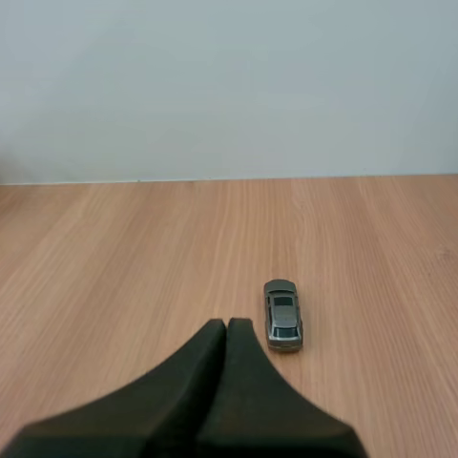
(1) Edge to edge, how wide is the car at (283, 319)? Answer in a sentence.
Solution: I'd put it at 0.9 inches.
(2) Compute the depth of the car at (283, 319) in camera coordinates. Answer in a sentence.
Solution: The depth is 10.3 inches.
